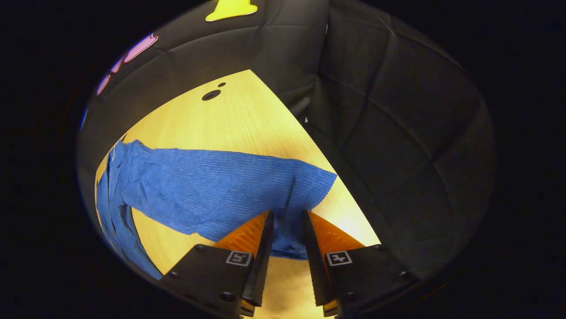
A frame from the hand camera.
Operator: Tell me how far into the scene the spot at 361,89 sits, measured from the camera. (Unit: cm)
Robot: 41.4cm
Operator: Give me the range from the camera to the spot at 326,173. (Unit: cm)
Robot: 16.6cm
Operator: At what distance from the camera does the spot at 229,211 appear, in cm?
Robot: 14.9cm
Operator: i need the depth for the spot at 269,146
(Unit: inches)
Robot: 7.9in
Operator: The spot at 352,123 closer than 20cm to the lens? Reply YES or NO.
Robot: NO
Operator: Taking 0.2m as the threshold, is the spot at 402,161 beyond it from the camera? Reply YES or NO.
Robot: YES
